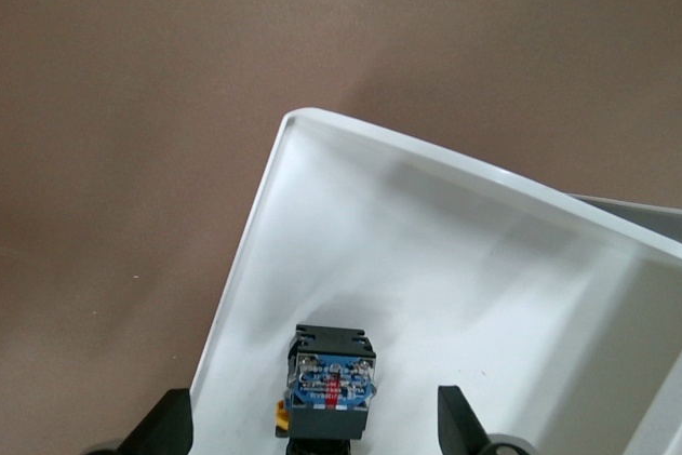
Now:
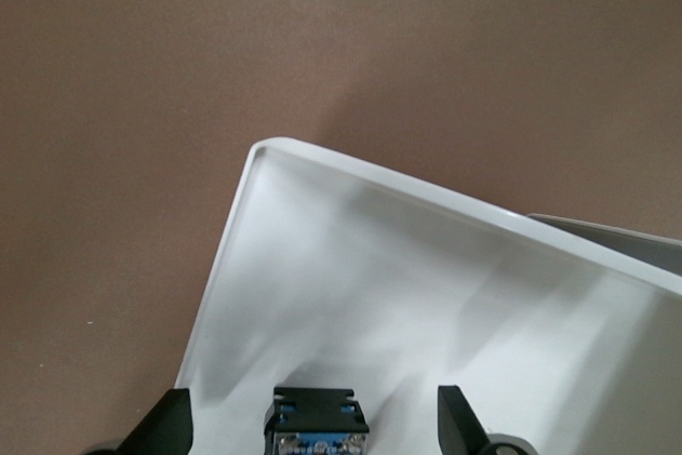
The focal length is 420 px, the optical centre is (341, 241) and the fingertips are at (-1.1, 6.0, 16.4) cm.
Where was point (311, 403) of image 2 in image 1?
[328, 336]
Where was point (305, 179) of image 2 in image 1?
[328, 144]
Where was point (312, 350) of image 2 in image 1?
[331, 294]
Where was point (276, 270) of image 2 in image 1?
[302, 229]
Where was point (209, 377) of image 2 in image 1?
[240, 322]
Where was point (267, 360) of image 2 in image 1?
[291, 304]
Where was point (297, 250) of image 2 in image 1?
[323, 210]
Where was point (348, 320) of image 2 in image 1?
[362, 269]
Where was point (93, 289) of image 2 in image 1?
[139, 247]
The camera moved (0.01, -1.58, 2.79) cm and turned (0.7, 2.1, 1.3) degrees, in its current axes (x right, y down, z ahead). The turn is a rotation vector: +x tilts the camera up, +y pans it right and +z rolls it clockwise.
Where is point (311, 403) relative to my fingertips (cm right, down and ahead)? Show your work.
Same point in image 1: (328, 336)
Lens distortion: small
Corrected for the turn = (328, 336) rotated by (-0.7, -2.1, -1.3) degrees = (315, 342)
Disparity in y = 342 - 403 = -61 px
Pixels from centre = 342 - 241 = 101 px
Depth = (focal length × move down - pixels from centre × move ahead) / disparity = (420 × (-1.58) - 101 × 2.79) / (-61) = (-663.6 - 281.79) / (-61) = -945.39 / (-61) = 15.5 cm
Right of the camera = (x - centre x) × depth / focal length = (311 - 341) × 15.5 / 420 = -1.1 cm
Down from the camera = (y - centre y) × depth / focal length = (403 - 241) × 15.5 / 420 = 6.0 cm
Offset = (right, down, depth) - fingertips = (-1.1, 6.0, 15.5) - (-1.1, 6.0, 16.4) = (0.0, 0.0, -0.9) cm
Would the fingertips close on that exact spot? yes
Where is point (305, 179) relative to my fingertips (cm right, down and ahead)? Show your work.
Same point in image 1: (328, 144)
Lens distortion: small
Corrected for the turn = (328, 144) rotated by (-0.7, -2.1, -1.3) degrees = (310, 150)
Disparity in y = 150 - 179 = -29 px
Pixels from centre = 150 - 241 = -91 px
Depth = (focal length × move down - pixels from centre × move ahead) / disparity = (420 × (-1.58) - (-91) × 2.79) / (-29) = (-663.6 - (-253.89)) / (-29) = -409.71 / (-29) = 14.1 cm
Right of the camera = (x - centre x) × depth / focal length = (305 - 341) × 14.1 / 420 = -1.2 cm
Down from the camera = (y - centre y) × depth / focal length = (179 - 241) × 14.1 / 420 = -2.1 cm
Offset = (right, down, depth) - fingertips = (-1.2, -2.1, 14.1) - (-1.1, 6.0, 16.4) = (-0.1, -8.1, -2.3) cm
Would the fingertips close on that exact spot? no
